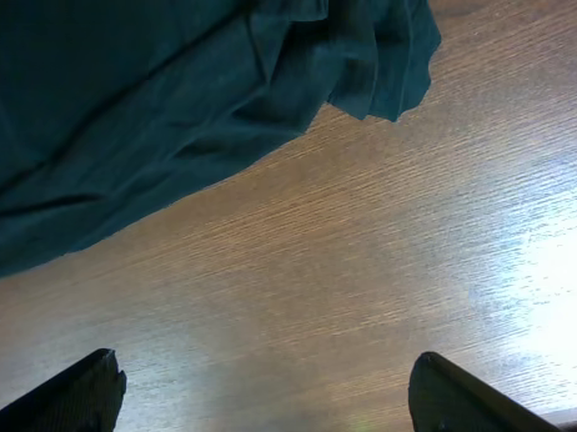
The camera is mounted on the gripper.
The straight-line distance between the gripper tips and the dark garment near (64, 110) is twenty-seven centimetres.
